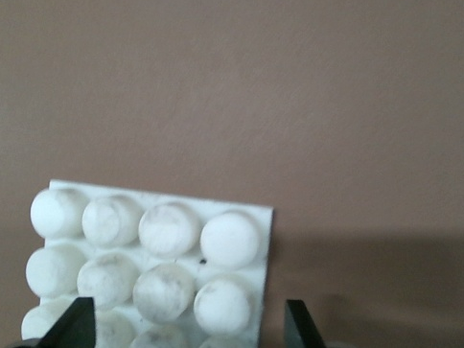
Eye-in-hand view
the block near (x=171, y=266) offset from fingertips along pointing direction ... 0.024m.
